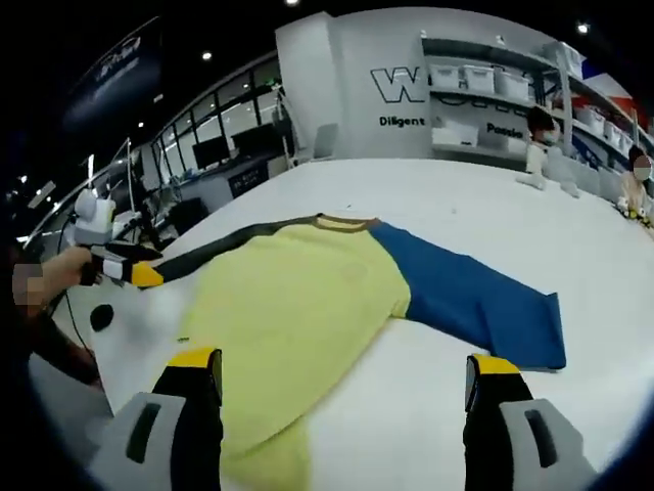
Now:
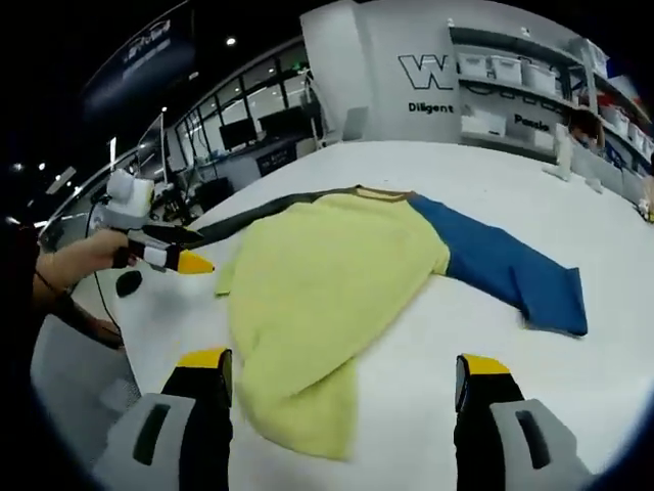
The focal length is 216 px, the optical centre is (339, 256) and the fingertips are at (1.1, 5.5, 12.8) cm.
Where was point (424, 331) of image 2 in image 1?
[380, 383]
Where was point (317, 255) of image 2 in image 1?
[272, 297]
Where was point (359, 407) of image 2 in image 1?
[313, 462]
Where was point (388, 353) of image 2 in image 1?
[343, 408]
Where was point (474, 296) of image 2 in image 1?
[437, 338]
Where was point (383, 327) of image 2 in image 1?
[337, 382]
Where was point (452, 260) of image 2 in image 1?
[412, 300]
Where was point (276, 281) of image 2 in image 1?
[232, 327]
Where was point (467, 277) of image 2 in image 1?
[429, 319]
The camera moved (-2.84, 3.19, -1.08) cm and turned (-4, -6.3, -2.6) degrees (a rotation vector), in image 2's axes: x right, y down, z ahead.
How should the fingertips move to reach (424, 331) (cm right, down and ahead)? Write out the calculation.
In image 1: (380, 383)
Lens distortion: too large to triangulate
Depth by eye ≈ 17.4 cm
Right of the camera ≈ 7.6 cm
Down from the camera ≈ 6.7 cm
Offset = (right, down, depth) - fingertips = (7.6, 6.7, 17.4) - (1.1, 5.5, 12.8) = (6.5, 1.2, 4.6) cm
If I closed now, would that point be between the fingertips? no
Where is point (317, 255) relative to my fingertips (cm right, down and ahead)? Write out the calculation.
In image 1: (272, 297)
Lens distortion: too large to triangulate
Depth by eye ≈ 28.5 cm
Right of the camera = (x - centre x) × depth / focal length = (317 - 339) × 28.5 / 216 = -2.9 cm
Down from the camera = (y - centre y) × depth / focal length = (255 - 256) × 28.5 / 216 = -0.1 cm
Offset = (right, down, depth) - fingertips = (-2.9, -0.1, 28.5) - (1.1, 5.5, 12.8) = (-4.0, -5.6, 15.7) cm
If I closed now, would that point be between the fingertips? no
